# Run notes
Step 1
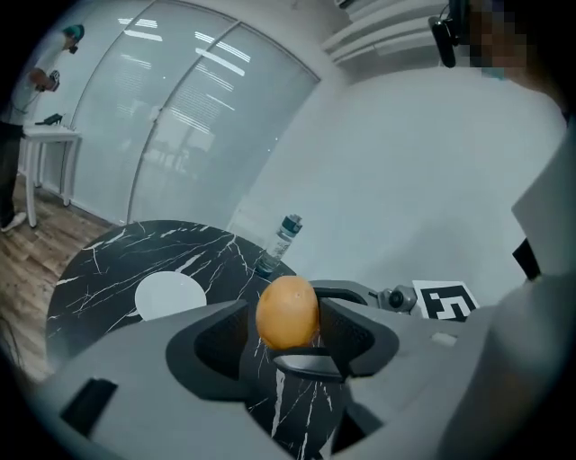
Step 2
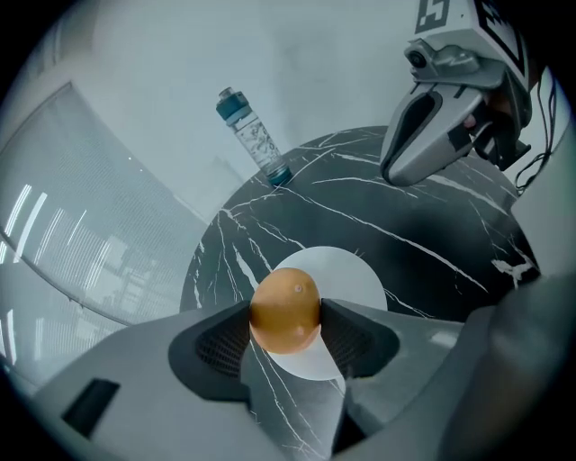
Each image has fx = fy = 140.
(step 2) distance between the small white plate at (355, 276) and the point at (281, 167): 320 millimetres
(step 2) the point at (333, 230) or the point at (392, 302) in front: the point at (392, 302)
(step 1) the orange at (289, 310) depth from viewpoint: 92 millimetres
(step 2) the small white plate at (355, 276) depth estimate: 140 millimetres
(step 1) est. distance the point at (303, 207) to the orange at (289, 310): 944 millimetres
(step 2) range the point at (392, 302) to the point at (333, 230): 122 millimetres
